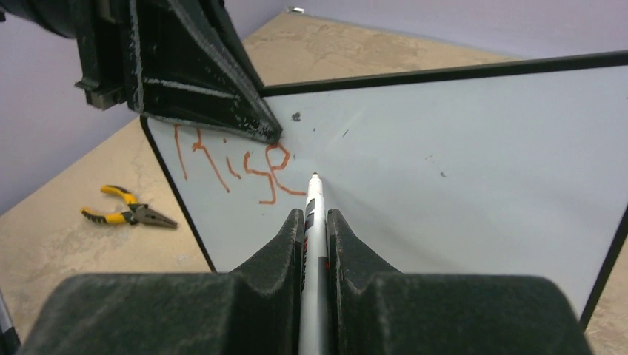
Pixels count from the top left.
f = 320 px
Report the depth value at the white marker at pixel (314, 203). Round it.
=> Maybe 16 centimetres.
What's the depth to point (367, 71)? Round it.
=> 54 centimetres, roughly.
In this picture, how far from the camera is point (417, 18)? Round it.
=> Maybe 59 centimetres.
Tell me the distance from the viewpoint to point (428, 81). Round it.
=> I'd estimate 16 centimetres.
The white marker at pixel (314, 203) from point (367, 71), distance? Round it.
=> Around 44 centimetres, point to point.
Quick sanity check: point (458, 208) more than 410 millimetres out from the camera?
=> No
